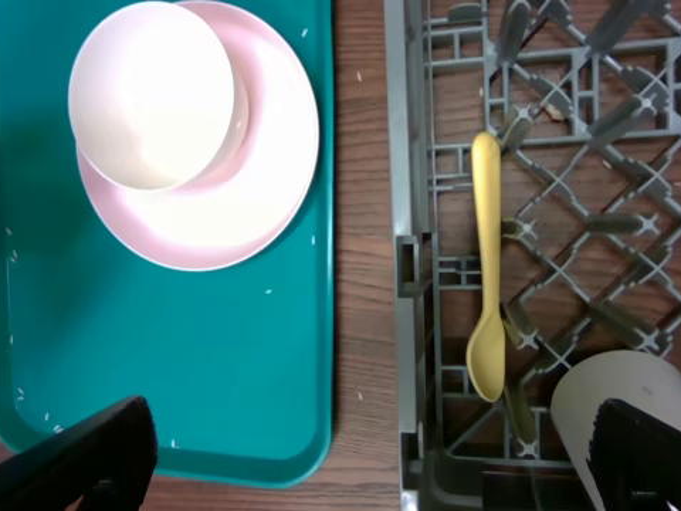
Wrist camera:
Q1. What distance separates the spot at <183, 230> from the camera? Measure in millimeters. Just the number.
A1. 351

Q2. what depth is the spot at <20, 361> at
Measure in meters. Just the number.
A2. 0.41

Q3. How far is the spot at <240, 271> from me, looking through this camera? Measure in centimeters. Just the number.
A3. 35

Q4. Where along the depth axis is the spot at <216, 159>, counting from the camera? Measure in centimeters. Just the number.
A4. 32

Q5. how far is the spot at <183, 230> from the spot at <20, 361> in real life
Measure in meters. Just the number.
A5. 0.20

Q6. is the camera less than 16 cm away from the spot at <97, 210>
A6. No.

